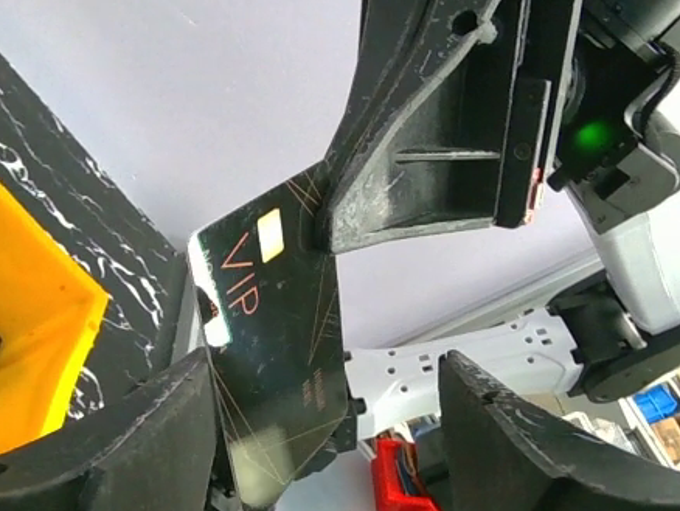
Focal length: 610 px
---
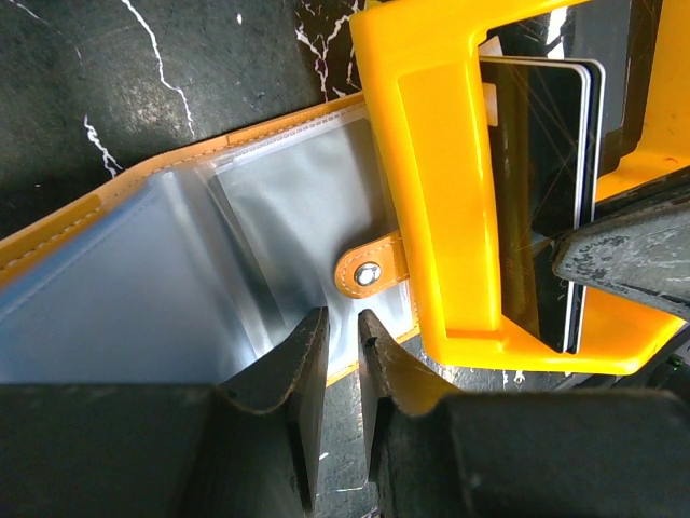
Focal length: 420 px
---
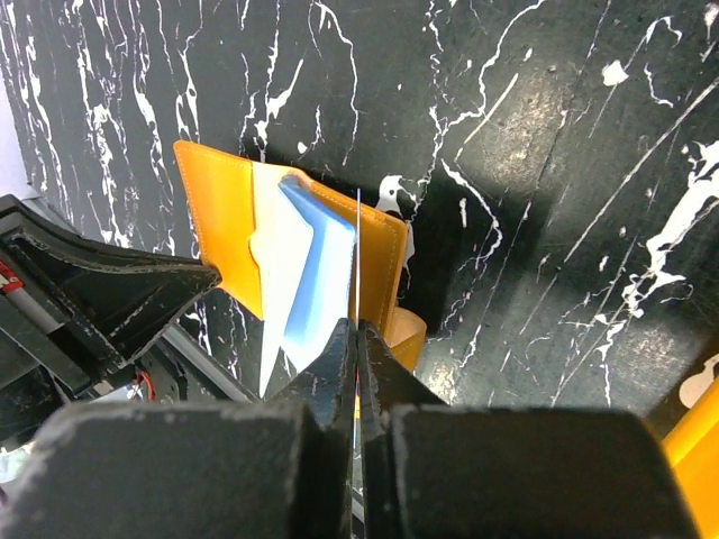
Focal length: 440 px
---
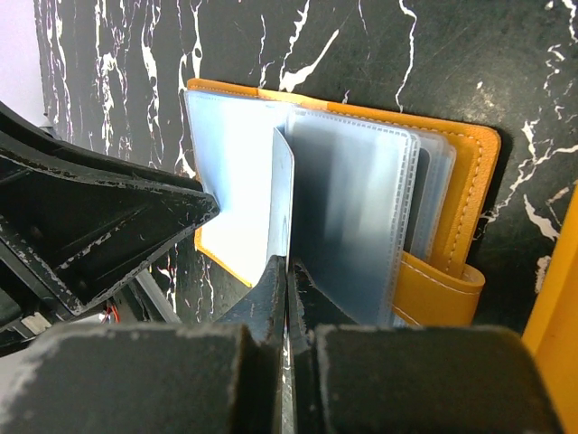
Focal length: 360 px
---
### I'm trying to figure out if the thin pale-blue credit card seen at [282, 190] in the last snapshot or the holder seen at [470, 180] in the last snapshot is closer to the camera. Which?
the holder

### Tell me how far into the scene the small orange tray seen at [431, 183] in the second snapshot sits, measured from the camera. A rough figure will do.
11 cm

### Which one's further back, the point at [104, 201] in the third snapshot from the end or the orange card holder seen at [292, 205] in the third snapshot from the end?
the orange card holder seen at [292, 205] in the third snapshot from the end

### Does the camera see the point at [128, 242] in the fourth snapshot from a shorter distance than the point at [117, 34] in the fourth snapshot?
yes

